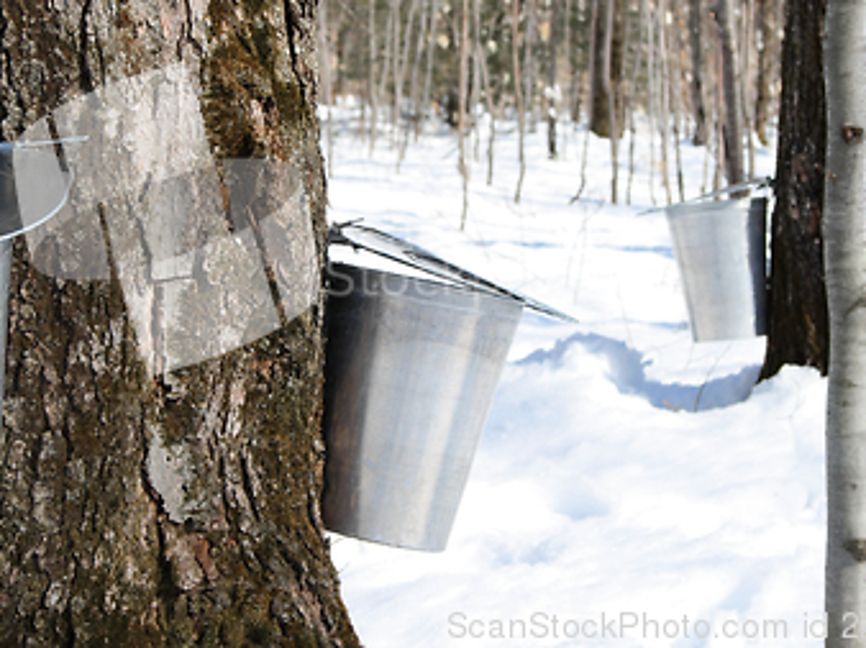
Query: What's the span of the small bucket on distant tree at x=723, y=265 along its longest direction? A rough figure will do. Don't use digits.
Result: Twenty-eight centimetres.
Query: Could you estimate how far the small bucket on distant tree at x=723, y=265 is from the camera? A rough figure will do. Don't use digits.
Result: Two hundred twenty-five centimetres.
